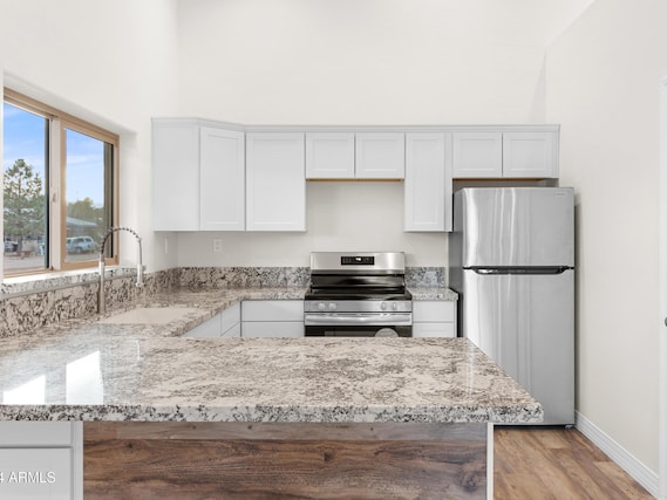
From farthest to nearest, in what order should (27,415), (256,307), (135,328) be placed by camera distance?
(256,307) > (135,328) > (27,415)

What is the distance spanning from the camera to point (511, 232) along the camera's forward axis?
3.43 metres

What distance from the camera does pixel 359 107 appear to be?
4261 millimetres

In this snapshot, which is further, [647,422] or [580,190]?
[580,190]

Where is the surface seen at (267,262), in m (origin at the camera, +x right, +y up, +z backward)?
(-0.56, -0.11, -4.32)

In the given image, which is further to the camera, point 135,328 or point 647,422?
point 647,422

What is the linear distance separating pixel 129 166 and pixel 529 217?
275 cm

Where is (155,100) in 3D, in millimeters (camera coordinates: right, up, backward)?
(-1321, 1114, -3781)

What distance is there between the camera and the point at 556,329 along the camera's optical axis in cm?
342

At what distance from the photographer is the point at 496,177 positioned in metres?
3.86

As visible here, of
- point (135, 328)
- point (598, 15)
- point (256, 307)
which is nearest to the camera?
point (135, 328)

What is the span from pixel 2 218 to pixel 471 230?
2700mm

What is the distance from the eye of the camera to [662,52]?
245 centimetres

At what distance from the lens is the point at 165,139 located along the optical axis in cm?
375

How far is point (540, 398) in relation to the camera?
3416 millimetres

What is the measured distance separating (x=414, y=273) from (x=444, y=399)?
3135mm

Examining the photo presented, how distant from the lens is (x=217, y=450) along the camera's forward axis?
47.3 inches

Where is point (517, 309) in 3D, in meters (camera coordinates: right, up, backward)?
(1.27, -0.41, -3.44)

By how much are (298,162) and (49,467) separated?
3.00m

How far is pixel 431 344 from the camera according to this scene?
1749 millimetres

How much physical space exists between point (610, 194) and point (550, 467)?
1630mm

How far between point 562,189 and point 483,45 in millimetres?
1571

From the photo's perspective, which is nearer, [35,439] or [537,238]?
[35,439]
